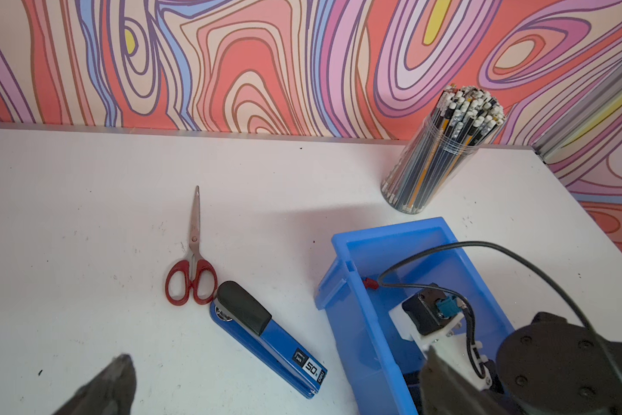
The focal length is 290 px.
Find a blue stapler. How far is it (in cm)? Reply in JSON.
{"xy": [242, 316], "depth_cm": 30.3}
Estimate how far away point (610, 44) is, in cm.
54.6
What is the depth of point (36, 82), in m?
0.441
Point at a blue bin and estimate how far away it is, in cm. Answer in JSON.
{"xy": [377, 356], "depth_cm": 25.9}
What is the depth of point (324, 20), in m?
0.445
